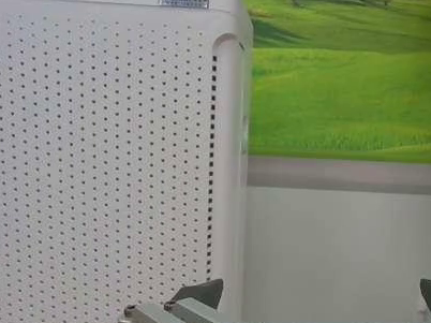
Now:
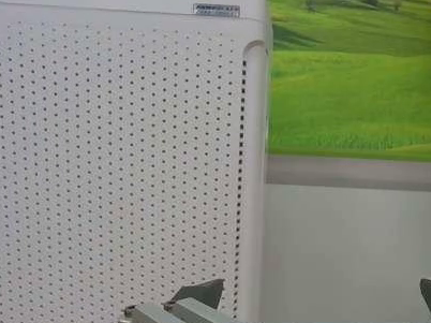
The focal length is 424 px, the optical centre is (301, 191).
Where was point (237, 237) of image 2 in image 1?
[208, 245]
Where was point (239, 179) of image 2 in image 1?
[210, 182]
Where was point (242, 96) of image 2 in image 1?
[213, 93]
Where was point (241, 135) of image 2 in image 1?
[212, 136]
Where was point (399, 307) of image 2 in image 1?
[389, 314]
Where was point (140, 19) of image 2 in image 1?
[102, 11]
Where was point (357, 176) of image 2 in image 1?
[345, 178]
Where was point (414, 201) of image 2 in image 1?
[404, 204]
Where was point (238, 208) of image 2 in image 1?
[209, 214]
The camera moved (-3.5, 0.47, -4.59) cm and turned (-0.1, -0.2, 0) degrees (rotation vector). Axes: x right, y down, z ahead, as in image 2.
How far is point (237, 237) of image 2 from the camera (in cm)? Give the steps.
Match in image 1: (208, 245)
Lens distortion: small
Without the rotation = (208, 245) rotated by (0.1, 0.2, 0) degrees = (210, 244)
Shift in x = 210 − 237 = -27 px
Pixels from centre = 210 − 301 = -91 px
Depth = (focal length × move right − pixels from centre × move ahead) / shift = (424 × (-3.5) − (-91) × (-4.59)) / (-27) = (-1484 − 417.69) / (-27) = -1901.69 / (-27) = 70.4 cm
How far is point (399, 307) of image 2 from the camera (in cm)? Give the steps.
Match in image 1: (389, 314)
Lens distortion: small
Without the rotation = (389, 314) rotated by (0.1, 0.2, 0) degrees = (391, 313)
Shift in x = 391 − 399 = -8 px, too small to triangulate
Depth ≈ 126.9 cm
